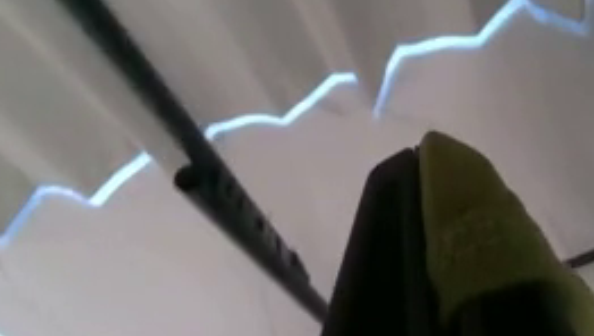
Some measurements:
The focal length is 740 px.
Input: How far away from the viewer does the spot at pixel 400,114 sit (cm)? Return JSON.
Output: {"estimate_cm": 143.3}
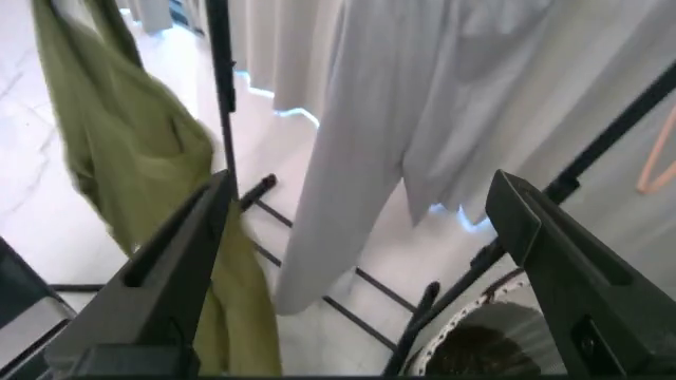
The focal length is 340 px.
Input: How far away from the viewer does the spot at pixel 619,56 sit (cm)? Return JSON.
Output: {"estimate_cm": 82.9}
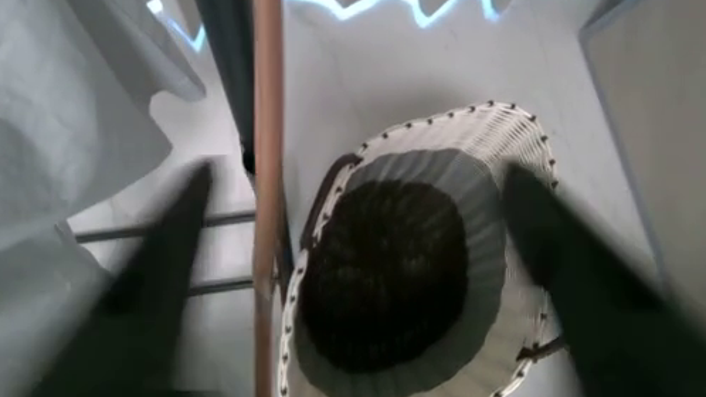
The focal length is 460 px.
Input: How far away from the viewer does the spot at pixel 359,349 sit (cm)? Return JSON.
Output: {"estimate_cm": 95.9}
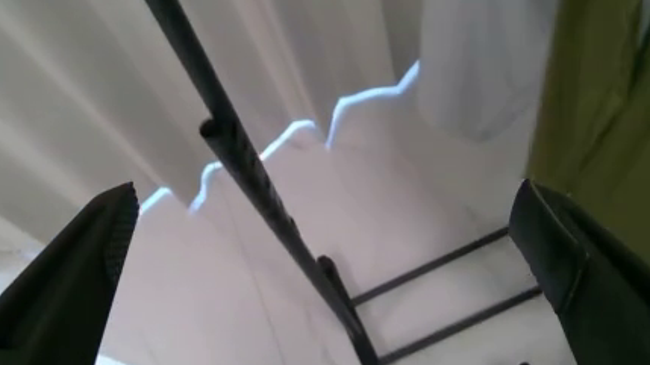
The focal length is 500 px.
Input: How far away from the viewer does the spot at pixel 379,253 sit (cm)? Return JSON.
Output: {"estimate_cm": 115.2}
